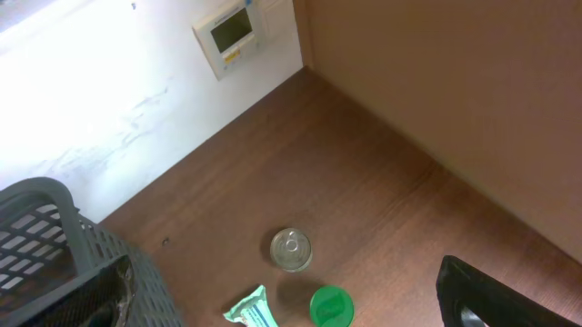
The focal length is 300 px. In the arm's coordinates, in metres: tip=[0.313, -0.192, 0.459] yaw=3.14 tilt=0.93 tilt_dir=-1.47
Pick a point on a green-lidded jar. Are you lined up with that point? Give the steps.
Green-lidded jar: at (332, 310)
Going straight down, the gripper lands at: (326, 310)
Error right in the picture: about 0.009 m
Error up in the picture: about 0.001 m
Picture right, in the arm's axes = (cos(yaw), sin(yaw)) = (cos(3.14), sin(3.14)) = (-1.000, 0.002)
Picture up, in the arm's axes = (-sin(yaw), cos(yaw)) = (-0.002, -1.000)
Move = error right * picture right + error up * picture up = 0.009 * (-1.000, 0.002) + 0.001 * (-0.002, -1.000) = (-0.009, -0.001) m
Goal = tip + move = (0.313, -0.192) + (-0.009, -0.001) = (0.304, -0.193) m
Length of the move = sqrt((-0.009)^2 + (-0.001)^2) = 0.009 m
Lined up (within 0.02 m)? 0.009 < 0.02, so yes
